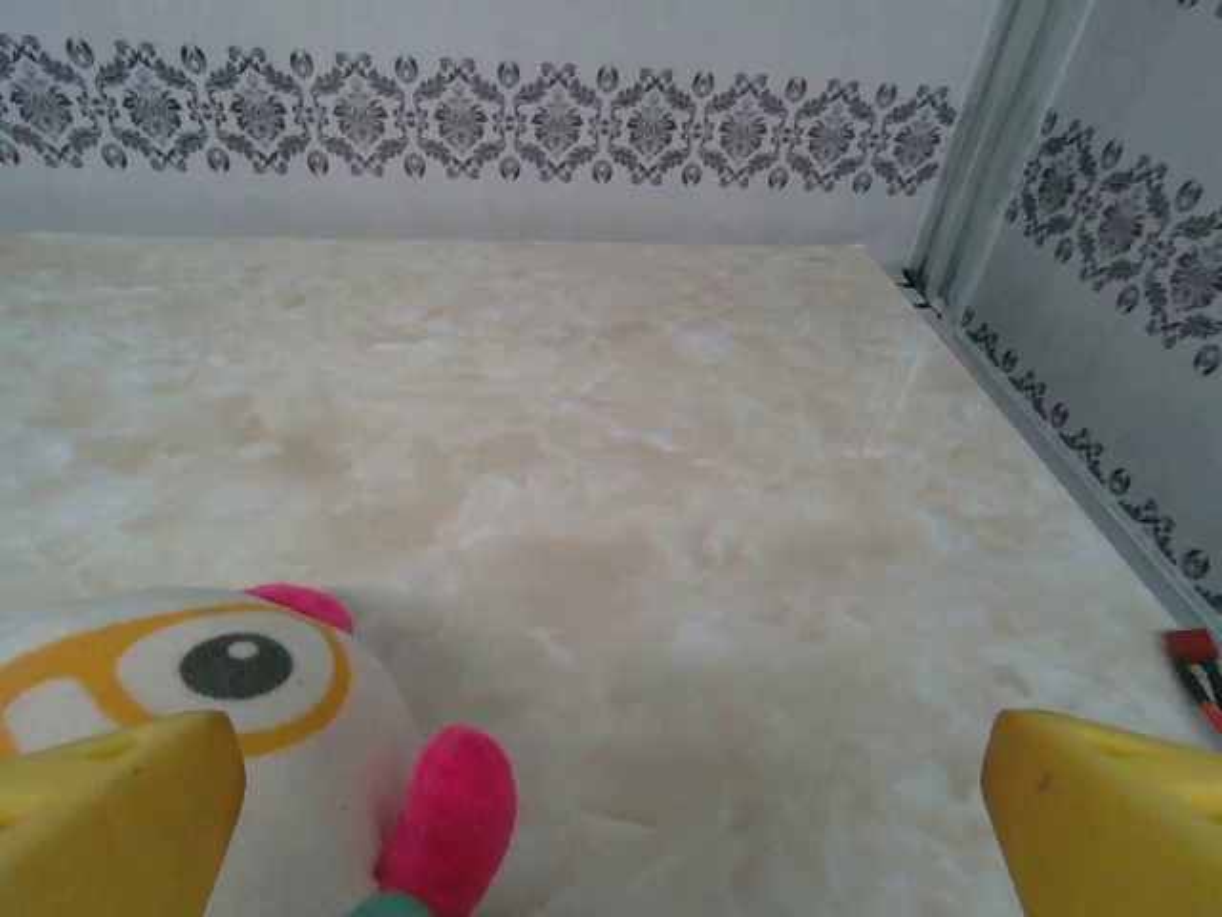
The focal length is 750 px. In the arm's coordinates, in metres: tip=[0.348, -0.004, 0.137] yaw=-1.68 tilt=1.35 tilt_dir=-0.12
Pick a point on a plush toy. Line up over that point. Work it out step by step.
Plush toy: at (316, 805)
Going straight down, the gripper lands: below the image
Gap right in the image ≈ -0.055 m
Gap up in the image ≈ 0.022 m
Image right, in the arm's axes = (cos(yaw), sin(yaw)) = (cos(-1.68), sin(-1.68)) = (-0.109, -0.994)
Image up, in the arm's axes = (-sin(yaw), cos(yaw)) = (0.994, -0.109)
Move = gap right * image right + gap up * image up = -0.055 * (-0.109, -0.994) + 0.022 * (0.994, -0.109) = (0.028, 0.052) m
New position = tip + move = (0.348, -0.004) + (0.028, 0.052) = (0.376, 0.048) m
Distance to move = sqrt(0.028^2 + 0.052^2) = 0.059 m
Already lined up (within 0.02 m)? 0.059 >= 0.02, so no
